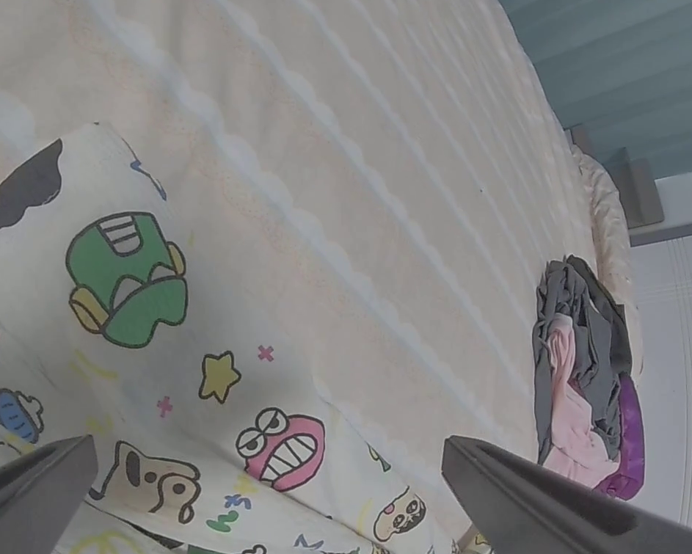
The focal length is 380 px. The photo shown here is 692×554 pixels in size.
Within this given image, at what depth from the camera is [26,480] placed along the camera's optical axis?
0.053 m

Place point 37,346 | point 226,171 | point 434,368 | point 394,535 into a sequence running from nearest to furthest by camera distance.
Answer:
1. point 37,346
2. point 226,171
3. point 394,535
4. point 434,368

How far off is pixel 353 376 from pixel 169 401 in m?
0.122

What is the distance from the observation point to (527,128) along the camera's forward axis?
69.4cm

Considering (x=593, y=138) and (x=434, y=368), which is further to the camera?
(x=593, y=138)

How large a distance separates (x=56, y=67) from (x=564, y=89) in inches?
63.36

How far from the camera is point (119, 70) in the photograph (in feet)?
0.458

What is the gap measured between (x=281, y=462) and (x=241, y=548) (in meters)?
0.043

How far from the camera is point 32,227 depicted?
3.70 inches

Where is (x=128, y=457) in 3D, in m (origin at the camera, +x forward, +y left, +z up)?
(0.116, 0.076, -0.067)

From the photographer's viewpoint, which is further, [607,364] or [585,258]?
[585,258]

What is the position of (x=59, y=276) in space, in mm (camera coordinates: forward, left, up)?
(99, 90, 0)

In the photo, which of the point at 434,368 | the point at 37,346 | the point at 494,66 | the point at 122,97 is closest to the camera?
the point at 37,346

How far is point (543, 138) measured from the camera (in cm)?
78.6

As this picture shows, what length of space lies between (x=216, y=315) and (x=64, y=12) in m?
0.159

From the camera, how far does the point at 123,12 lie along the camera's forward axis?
0.142 meters

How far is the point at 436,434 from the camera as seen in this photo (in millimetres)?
291

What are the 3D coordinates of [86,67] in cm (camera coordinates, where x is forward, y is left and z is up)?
(12.8, 11.1, 9.3)

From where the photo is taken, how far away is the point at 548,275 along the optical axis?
0.581 meters

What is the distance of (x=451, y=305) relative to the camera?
1.085 feet

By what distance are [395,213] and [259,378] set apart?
16.9cm

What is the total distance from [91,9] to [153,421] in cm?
19.0

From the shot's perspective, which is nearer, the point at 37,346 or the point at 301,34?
the point at 37,346
